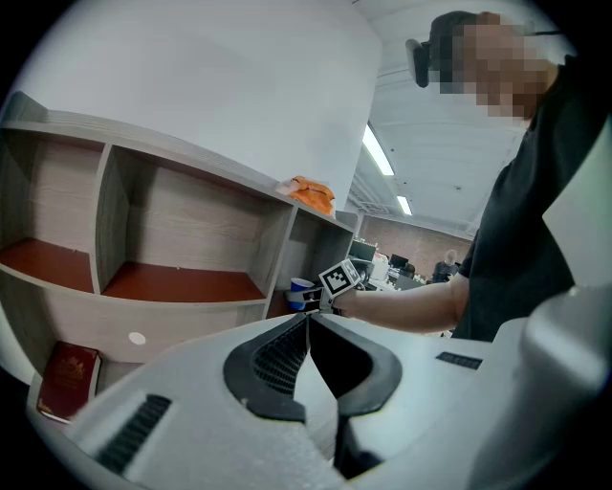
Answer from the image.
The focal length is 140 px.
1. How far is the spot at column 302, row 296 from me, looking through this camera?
Roughly 35.6 cm from the viewpoint.
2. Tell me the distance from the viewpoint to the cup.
I'd say 39.9 cm.
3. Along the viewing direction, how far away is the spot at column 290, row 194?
Depth: 31.5 cm.
